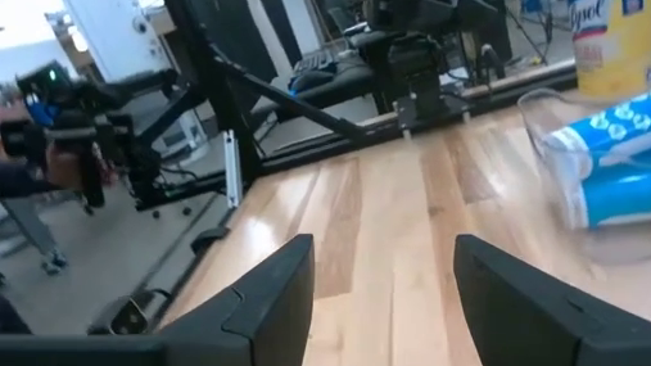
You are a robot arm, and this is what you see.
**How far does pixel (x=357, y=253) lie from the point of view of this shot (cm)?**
Roughly 47.2cm.

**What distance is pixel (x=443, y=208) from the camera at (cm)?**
Estimated at 49.1cm.

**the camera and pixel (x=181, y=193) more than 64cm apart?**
yep

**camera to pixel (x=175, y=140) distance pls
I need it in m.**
Pixel (x=175, y=140) sits about 3.424m away.

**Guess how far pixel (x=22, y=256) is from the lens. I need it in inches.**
153.4in from the camera.

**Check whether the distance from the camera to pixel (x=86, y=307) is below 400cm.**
yep

